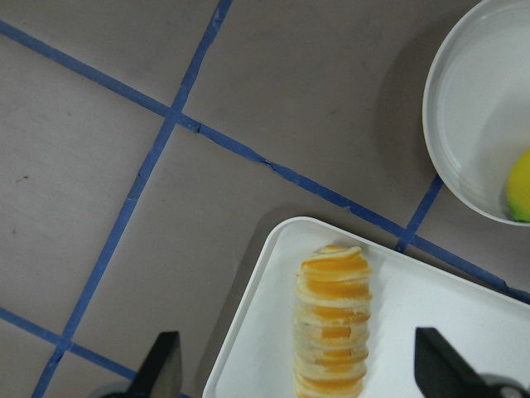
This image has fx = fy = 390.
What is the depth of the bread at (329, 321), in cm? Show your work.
Physical span ≈ 6.1 cm
Edges: (295, 320), (367, 324)
Span in pixels = √((367 - 295)² + (324 - 320)²) = 72 px
Depth = focal length × physical span / span in pixels = 390 × 6.1 / 72 = 33.0 cm
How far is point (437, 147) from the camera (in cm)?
32.8
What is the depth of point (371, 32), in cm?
32.7
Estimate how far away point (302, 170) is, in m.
0.342
